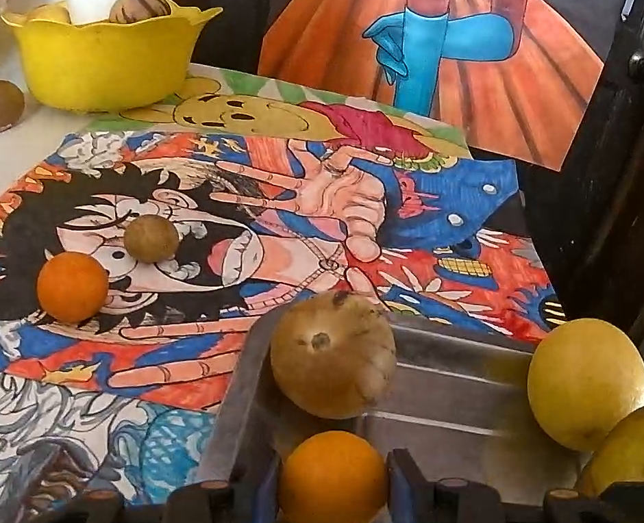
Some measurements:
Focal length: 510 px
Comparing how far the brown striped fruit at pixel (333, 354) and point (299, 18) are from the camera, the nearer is the brown striped fruit at pixel (333, 354).
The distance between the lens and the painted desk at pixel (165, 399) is 184 millimeters.
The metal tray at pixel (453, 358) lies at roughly 228 millimeters from the camera.
